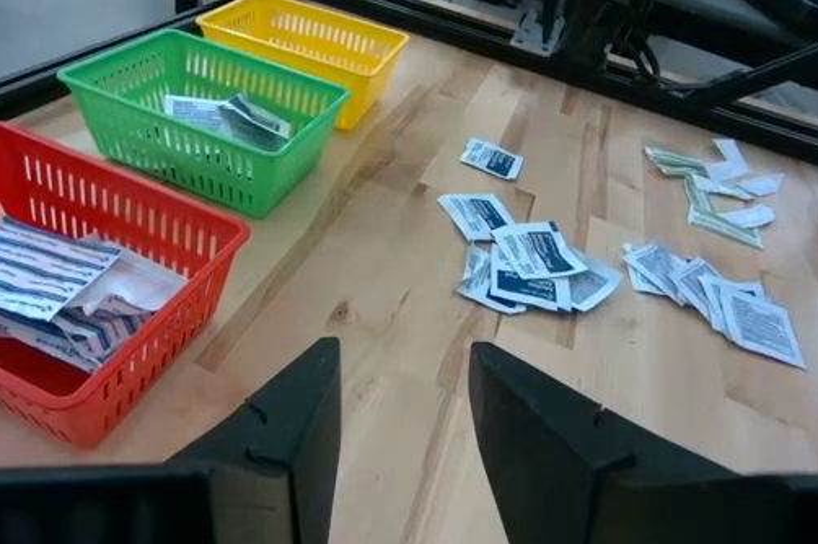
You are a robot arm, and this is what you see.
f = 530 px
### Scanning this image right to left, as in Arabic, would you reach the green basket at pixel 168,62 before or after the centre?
after

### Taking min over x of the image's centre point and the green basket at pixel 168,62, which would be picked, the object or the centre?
the object

